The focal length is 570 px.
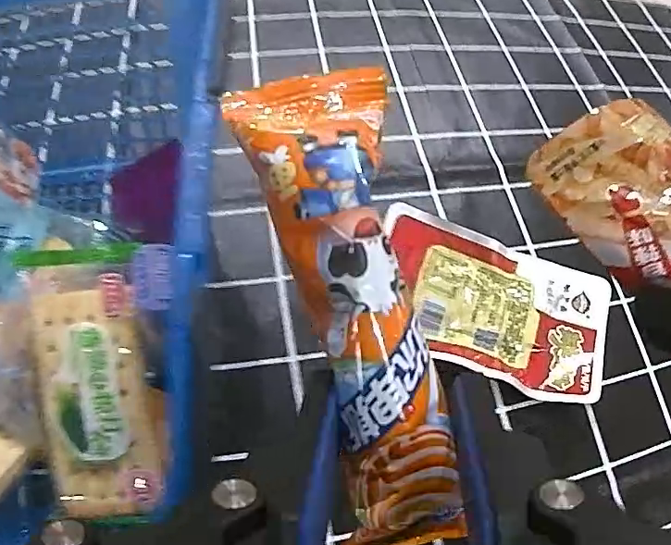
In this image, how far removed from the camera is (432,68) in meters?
0.41

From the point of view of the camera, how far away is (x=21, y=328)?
232 mm

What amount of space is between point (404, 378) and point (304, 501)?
0.105 ft

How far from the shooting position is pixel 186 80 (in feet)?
0.93

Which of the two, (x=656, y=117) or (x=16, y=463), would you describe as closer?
(x=656, y=117)

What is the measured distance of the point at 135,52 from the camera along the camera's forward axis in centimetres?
27.9

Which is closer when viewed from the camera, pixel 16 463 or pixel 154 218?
pixel 16 463

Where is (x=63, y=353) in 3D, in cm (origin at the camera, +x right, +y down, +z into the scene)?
(-12.5, 3.8, 23.7)

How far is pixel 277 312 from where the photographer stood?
304mm

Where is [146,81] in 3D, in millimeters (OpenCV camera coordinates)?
(-110, -107, 300)

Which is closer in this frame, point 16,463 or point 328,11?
point 16,463

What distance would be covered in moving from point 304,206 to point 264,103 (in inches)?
1.03

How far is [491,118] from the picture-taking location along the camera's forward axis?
0.39 meters

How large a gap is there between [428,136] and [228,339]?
191 mm

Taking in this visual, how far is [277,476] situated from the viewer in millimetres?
87

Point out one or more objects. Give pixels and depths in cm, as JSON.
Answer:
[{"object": "long orange snack packet", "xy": [348, 283], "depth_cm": 10.5}, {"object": "flat red sachet", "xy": [501, 306], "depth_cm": 30.7}, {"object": "black grid-pattern mat", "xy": [570, 52], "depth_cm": 43.8}]

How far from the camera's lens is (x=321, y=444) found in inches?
3.77

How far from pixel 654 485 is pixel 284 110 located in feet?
0.94
